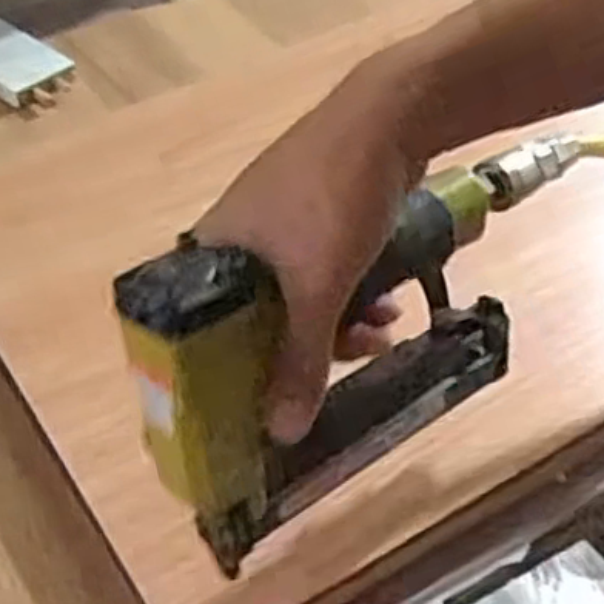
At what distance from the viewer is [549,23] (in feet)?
1.162

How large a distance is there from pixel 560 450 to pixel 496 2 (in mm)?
251

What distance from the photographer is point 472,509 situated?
493 mm

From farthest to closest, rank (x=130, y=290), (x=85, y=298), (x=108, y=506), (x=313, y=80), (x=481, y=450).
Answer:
(x=313, y=80) → (x=85, y=298) → (x=481, y=450) → (x=108, y=506) → (x=130, y=290)

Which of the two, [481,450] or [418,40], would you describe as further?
[481,450]

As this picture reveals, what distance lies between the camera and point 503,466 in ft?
1.645

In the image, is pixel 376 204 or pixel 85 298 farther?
pixel 85 298

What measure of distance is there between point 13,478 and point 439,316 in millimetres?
233

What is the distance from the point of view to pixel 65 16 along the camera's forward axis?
33.27 inches

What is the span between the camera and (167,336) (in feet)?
1.072

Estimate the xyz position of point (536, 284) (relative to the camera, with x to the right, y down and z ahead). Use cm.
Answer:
(13.5, -1.1, 58.9)

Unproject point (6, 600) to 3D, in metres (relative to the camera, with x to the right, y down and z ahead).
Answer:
(-0.138, 0.140, 0.460)

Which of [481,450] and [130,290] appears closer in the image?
[130,290]

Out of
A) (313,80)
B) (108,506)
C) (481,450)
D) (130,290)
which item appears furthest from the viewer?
(313,80)

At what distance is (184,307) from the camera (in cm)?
32.7

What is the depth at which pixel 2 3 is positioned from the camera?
2.758 ft

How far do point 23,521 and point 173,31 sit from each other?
454 millimetres

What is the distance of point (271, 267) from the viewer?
35.0 cm

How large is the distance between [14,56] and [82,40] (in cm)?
6.3

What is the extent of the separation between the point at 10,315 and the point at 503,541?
0.940 feet

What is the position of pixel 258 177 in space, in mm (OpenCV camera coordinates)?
(-16, -46, 363)

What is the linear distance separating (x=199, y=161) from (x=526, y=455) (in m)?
0.290

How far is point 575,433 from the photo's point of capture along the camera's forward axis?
0.520 metres
